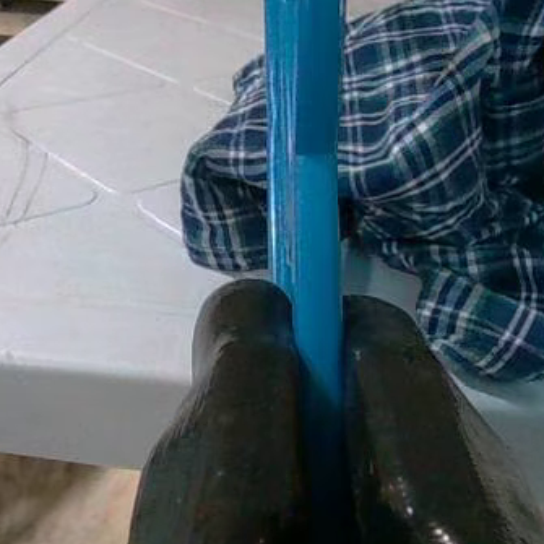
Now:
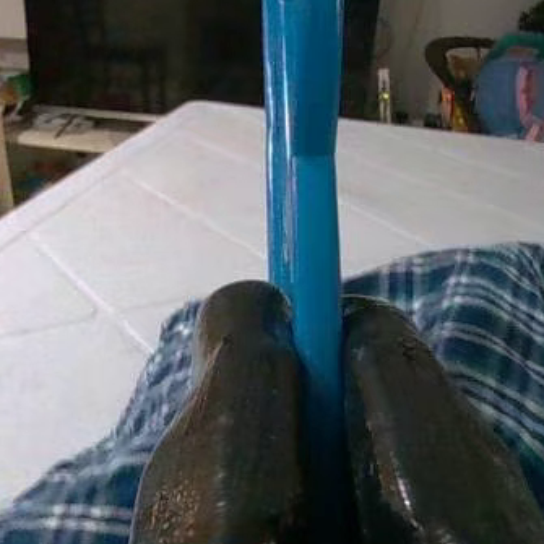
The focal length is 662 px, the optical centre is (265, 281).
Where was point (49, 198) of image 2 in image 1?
[65, 12]
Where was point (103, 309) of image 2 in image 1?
[168, 81]
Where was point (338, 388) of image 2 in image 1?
on the gripper
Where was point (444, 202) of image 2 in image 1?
hidden
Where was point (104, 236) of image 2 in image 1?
[136, 36]
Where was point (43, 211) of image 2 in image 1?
[66, 21]
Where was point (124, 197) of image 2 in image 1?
[135, 11]
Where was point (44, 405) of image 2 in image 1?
[159, 135]
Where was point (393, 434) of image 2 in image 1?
on the gripper
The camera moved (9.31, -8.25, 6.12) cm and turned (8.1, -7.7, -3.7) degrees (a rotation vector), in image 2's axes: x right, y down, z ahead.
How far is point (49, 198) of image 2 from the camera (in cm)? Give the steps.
Same point in image 1: (65, 12)
Lens distortion: small
With the camera's turn undone = (65, 12) rotated by (-8.1, 7.7, 3.7) degrees = (179, 113)
Parallax in x = 179 − 49 = 130 px
Pixels from centre = 179 − 265 = -86 px
Depth = (focal length × move right − pixels from centre × move ahead) ÷ parallax = (662 × 9.31 − (-86) × 6.12) ÷ 130 = (6163.22 − (-526.32)) ÷ 130 = 6689.54 ÷ 130 = 51.5 cm
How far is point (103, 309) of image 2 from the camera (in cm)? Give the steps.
Same point in image 1: (168, 81)
Lens distortion: small
With the camera's turn undone = (168, 81) rotated by (-8.1, 7.7, 3.7) degrees = (269, 178)
Parallax in x = 269 − 103 = 166 px
Pixels from centre = 269 − 265 = 4 px
Depth = (focal length × move right − pixels from centre × move ahead) ÷ parallax = (662 × 9.31 − 4 × 6.12) ÷ 166 = (6163.22 − 24.48) ÷ 166 = 6138.74 ÷ 166 = 37.0 cm
